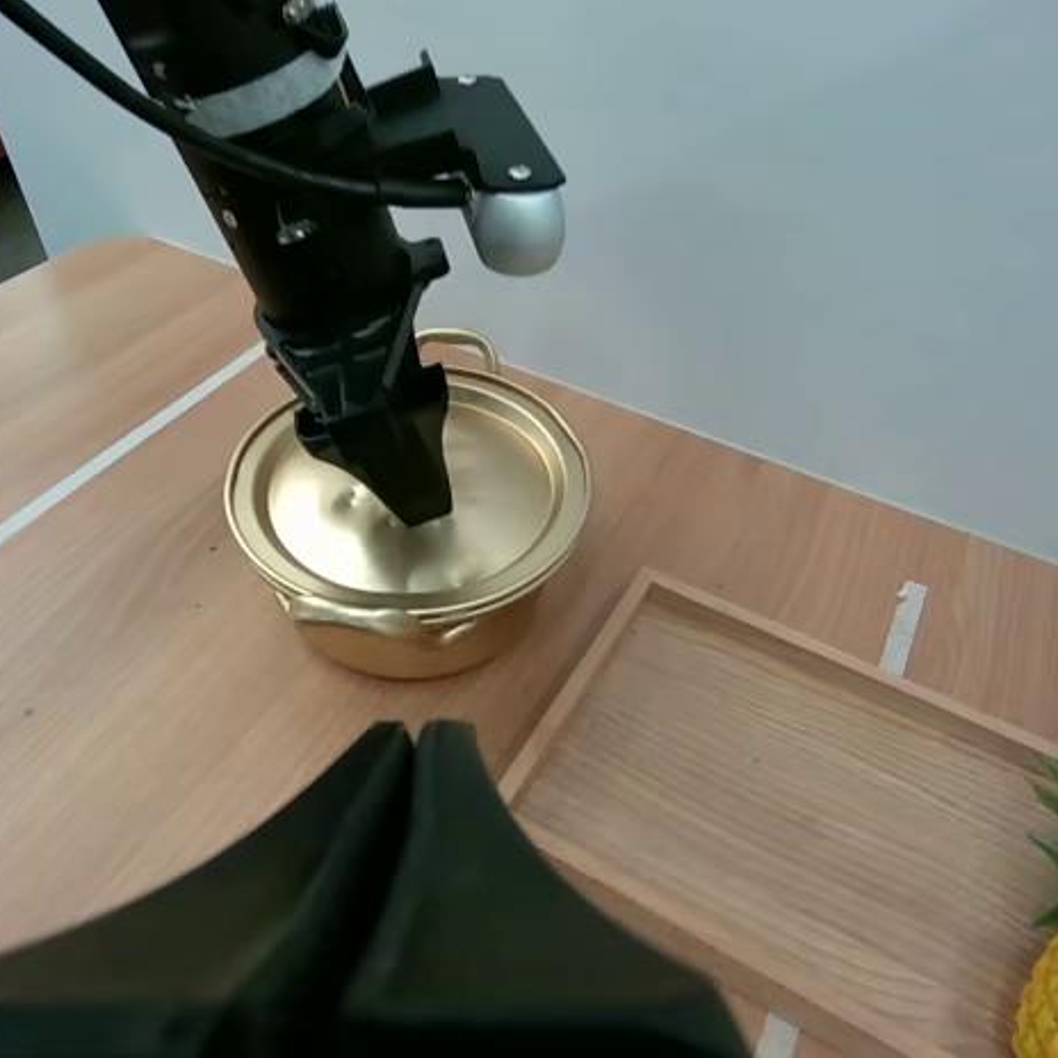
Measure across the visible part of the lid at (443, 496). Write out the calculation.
True size ≈ 16.4 cm
Endpoints: (237, 539), (587, 467)
Size in pixels = √((587 − 237)² + (539 − 467)²) = 357 px
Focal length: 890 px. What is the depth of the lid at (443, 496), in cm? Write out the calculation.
Depth = focal length × true size ÷ size in pixels = 890 × 16.4 ÷ 357 = 40.9 cm
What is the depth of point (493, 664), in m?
0.433
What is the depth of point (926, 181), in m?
0.412
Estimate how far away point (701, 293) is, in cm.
50.8
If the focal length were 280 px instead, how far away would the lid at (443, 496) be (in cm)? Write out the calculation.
Depth = focal length × true size ÷ size in pixels = 280 × 16.4 ÷ 357 = 12.9 cm
